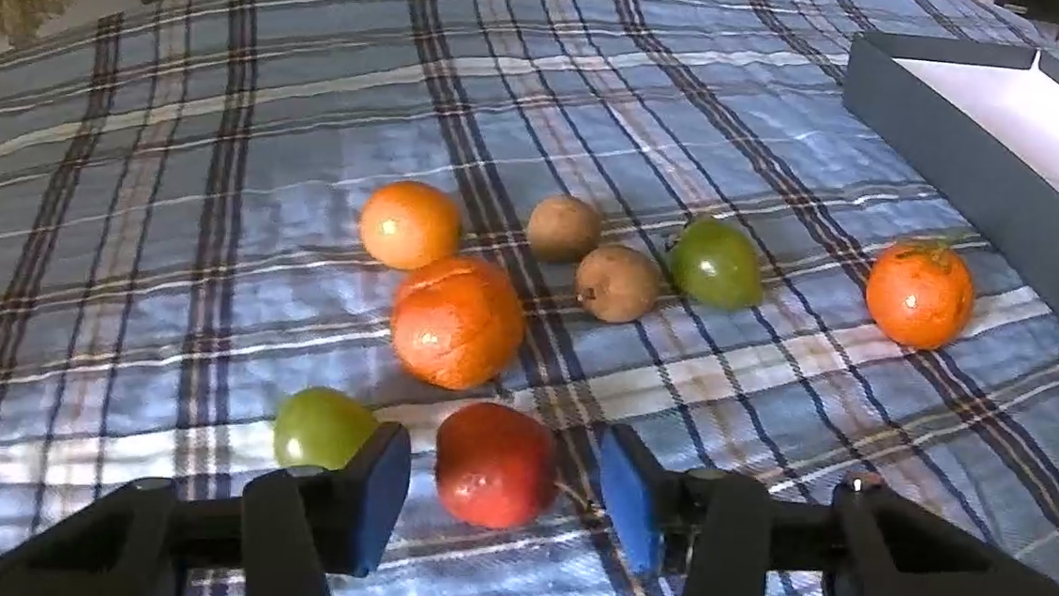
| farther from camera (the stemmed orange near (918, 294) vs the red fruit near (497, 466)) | The stemmed orange. |
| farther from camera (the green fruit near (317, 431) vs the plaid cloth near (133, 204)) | The plaid cloth. |
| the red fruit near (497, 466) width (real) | 2.4 cm. |
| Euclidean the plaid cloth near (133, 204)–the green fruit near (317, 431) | 17.2 cm. |
